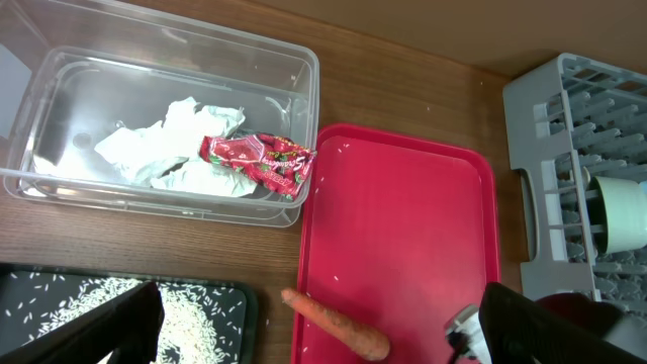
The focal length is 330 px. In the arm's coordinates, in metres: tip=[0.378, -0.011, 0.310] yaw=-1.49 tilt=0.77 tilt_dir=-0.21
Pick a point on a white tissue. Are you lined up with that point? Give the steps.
White tissue: at (205, 178)
Going straight down, the gripper lands at: (251, 279)
Error right in the picture ≈ -0.062 m
Error up in the picture ≈ 0.114 m
Picture right, in the arm's axes = (cos(yaw), sin(yaw)) = (cos(-1.49), sin(-1.49)) = (0.081, -0.997)
Picture up, in the arm's axes = (-sin(yaw), cos(yaw)) = (0.997, 0.081)
Move = error right × picture right + error up × picture up = -0.062 × (0.081, -0.997) + 0.114 × (0.997, 0.081) = (0.109, 0.071) m
Goal = tip + move = (0.378, -0.011) + (0.109, 0.071) = (0.487, 0.060) m
Distance to move = √(0.109² + 0.071²) = 0.130 m
Lined up (within 0.02 m)? 0.130 ≥ 0.02, so no
